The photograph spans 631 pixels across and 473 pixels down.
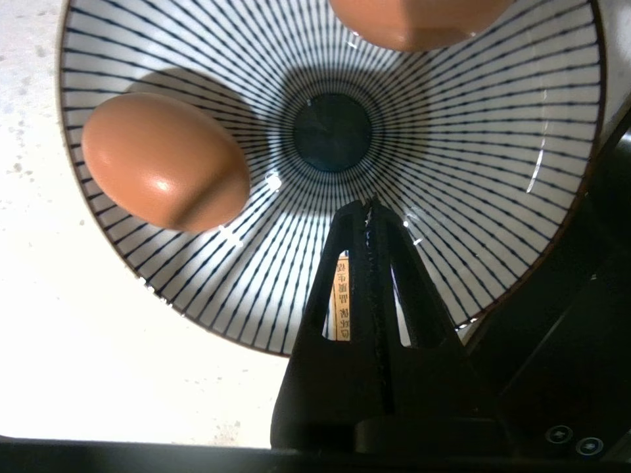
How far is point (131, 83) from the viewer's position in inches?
5.99

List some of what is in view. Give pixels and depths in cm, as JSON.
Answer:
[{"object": "striped plate", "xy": [494, 197], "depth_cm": 16.0}]

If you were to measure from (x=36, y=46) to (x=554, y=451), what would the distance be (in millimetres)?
303

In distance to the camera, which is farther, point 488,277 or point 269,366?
point 269,366

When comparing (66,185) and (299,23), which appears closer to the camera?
(299,23)

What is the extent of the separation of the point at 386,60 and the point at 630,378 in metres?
0.19

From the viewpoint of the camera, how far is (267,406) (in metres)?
0.23

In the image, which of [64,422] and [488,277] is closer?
[488,277]

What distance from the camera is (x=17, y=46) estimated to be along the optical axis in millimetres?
164

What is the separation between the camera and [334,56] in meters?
0.15

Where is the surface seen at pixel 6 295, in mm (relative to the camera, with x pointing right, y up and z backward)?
(-151, -29, -209)

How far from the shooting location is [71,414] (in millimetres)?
238

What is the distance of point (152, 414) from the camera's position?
9.25 inches

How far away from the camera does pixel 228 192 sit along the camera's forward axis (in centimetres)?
14.7

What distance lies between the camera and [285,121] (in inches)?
6.50

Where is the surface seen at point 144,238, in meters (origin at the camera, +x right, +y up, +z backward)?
(-0.066, -0.001, -0.165)

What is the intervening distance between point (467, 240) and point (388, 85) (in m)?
0.07

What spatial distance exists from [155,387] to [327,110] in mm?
170
